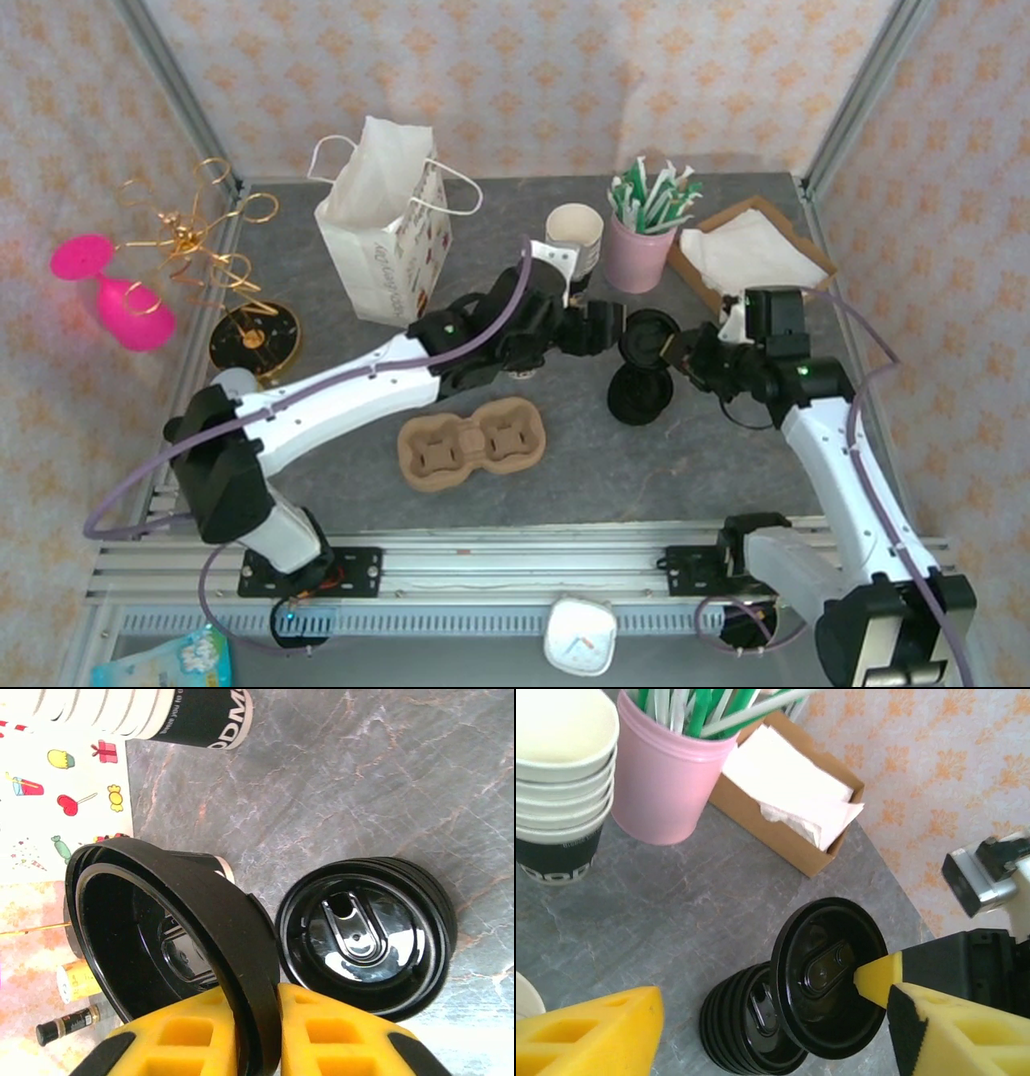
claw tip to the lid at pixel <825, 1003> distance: 114 mm.
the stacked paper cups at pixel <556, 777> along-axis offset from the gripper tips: 116 mm.
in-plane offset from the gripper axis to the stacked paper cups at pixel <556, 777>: Left by 125 mm, up by 48 mm.
